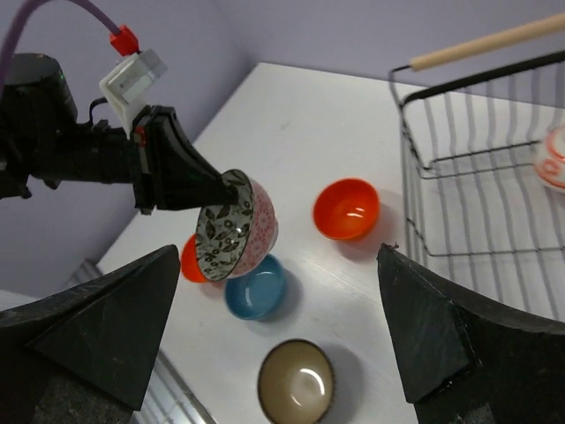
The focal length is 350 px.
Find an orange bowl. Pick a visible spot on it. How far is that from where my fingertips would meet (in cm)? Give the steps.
Where the fingertips would meet: pixel (277, 253), depth ≈ 14.9 cm
Orange bowl: pixel (348, 205), depth ≈ 59.2 cm
Forward = object depth - fingertip depth = 59.2 - 14.9 = 44.3 cm
Right of the fingertips ≈ 10.5 cm
Down from the fingertips ≈ -2.7 cm
Distance = sqrt(forward^2 + right^2 + down^2) = sqrt(44.3^2 + 10.5^2 + (-2.7)^2) = 45.6 cm
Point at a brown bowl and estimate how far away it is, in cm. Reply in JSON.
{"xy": [295, 384], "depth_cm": 49.9}
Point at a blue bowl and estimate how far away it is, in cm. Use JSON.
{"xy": [253, 295], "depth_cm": 60.9}
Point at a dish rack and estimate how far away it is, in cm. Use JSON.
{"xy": [485, 224], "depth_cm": 49.6}
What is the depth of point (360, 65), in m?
0.751
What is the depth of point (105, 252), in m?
0.920
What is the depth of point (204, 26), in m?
0.895
